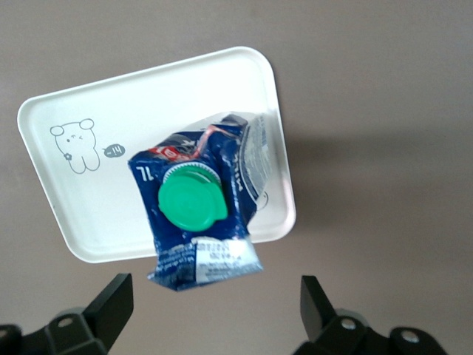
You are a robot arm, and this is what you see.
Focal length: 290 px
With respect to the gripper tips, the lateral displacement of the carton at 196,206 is 1 cm to the left.
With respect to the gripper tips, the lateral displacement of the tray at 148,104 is 9 cm to the left.
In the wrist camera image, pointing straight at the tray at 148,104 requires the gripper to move up.
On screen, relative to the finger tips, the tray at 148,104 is higher.
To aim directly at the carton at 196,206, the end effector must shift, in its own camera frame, up.
